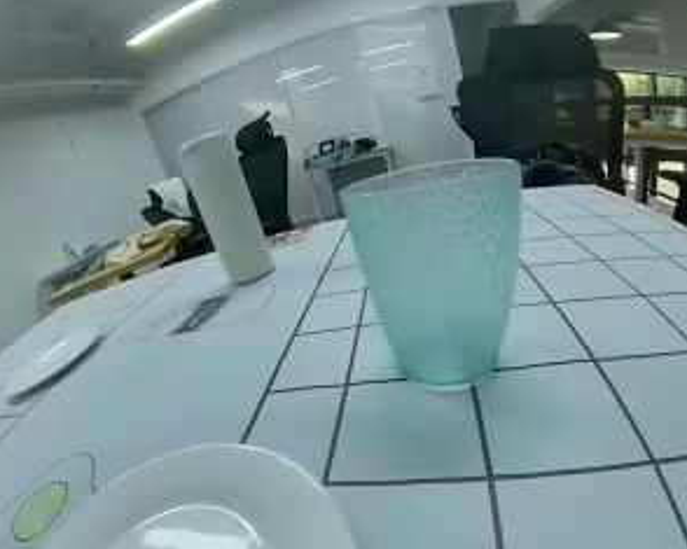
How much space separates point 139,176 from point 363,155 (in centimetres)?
323.6

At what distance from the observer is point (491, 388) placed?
0.164m

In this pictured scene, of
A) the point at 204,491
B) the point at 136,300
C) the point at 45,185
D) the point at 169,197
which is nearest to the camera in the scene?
the point at 204,491

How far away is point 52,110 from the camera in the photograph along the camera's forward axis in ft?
12.210

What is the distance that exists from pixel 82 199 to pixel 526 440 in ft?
16.686

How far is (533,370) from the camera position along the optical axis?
17.1 cm

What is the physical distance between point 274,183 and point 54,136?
3823 mm

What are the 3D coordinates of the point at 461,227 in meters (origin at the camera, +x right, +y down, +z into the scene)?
(0.044, -0.019, 0.136)

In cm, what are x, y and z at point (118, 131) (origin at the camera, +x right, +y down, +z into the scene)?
(-315.9, -228.0, 473.1)

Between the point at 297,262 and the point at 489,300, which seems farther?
the point at 297,262

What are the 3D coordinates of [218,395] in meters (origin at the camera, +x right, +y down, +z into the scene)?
(-0.082, 0.077, 0.212)

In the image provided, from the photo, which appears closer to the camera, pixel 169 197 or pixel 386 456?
pixel 386 456

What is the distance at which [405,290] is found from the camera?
0.153 meters

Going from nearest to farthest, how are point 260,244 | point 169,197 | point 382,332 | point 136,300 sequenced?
point 382,332 < point 260,244 < point 136,300 < point 169,197

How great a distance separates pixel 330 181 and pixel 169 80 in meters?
2.856

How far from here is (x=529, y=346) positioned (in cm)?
19.0

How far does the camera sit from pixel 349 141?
4377 mm

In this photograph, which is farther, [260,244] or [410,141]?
[410,141]

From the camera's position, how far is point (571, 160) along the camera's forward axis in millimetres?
1031

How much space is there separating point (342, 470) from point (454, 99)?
207.57 inches

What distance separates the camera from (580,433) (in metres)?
0.126

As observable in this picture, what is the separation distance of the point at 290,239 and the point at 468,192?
478mm

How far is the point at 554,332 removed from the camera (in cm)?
19.8
